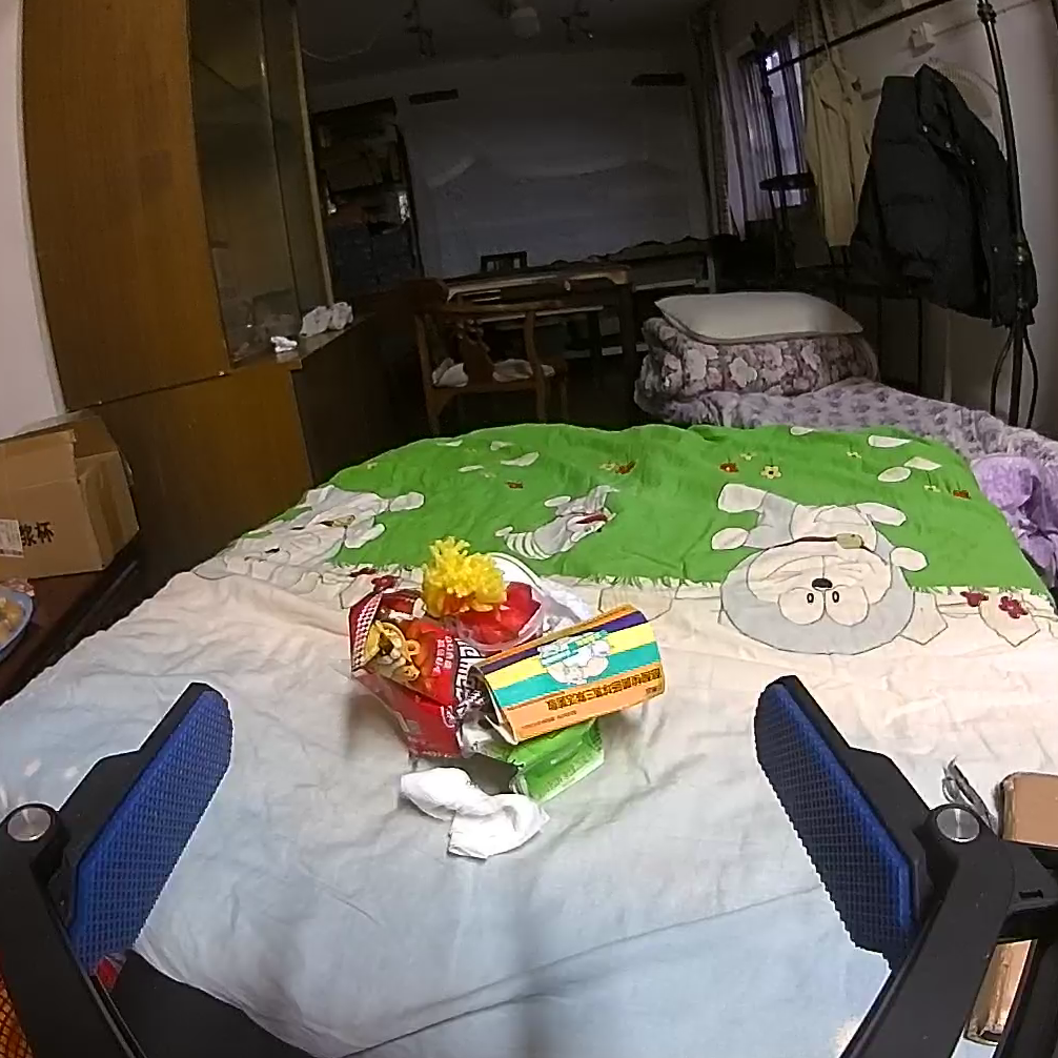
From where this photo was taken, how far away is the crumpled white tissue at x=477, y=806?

The depth is 32.4 centimetres.

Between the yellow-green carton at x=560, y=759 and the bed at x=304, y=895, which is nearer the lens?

The bed, it seems.

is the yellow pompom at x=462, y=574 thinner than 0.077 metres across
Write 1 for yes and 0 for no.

1

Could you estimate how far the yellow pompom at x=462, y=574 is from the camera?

The depth is 38.5 centimetres.

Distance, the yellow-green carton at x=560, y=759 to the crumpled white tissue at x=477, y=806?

About 5.5 centimetres apart.

